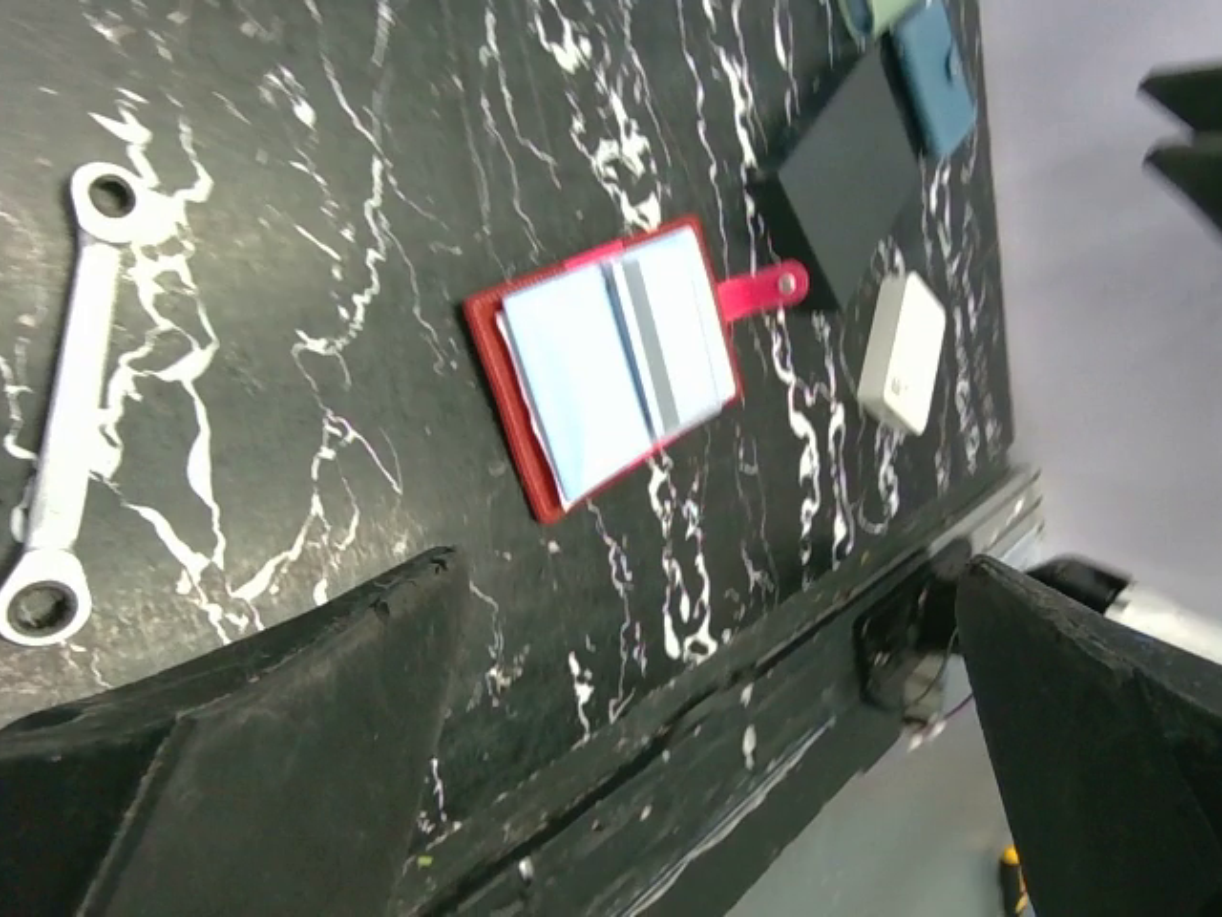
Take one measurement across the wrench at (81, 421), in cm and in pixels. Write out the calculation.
Actual span ≈ 13.9 cm
Opposite edges: (40, 644), (127, 173)
Span in pixels = √((127 − 40)² + (644 − 173)²) = 479 px
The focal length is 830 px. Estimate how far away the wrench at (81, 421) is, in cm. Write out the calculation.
Depth = focal length × actual span / span in pixels = 830 × 13.9 / 479 = 24.1 cm
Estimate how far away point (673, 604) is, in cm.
44.3
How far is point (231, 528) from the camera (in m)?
0.272
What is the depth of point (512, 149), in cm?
35.5
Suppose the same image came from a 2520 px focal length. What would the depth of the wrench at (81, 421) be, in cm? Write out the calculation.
Depth = focal length × actual span / span in pixels = 2520 × 13.9 / 479 = 73.1 cm
